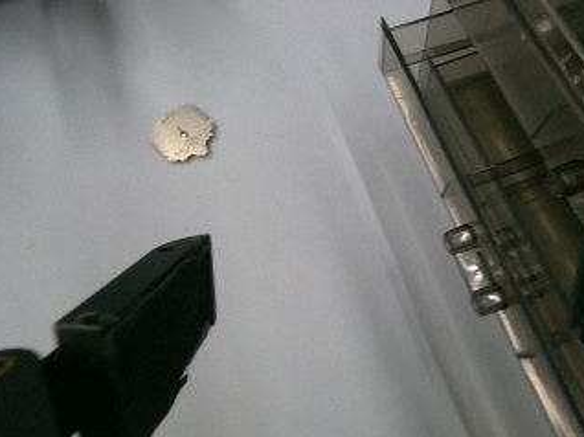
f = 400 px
The small pale badge located at 180,133 sits 24 cm from the camera.
The width across the small pale badge located at 180,133 works out to 4 cm.
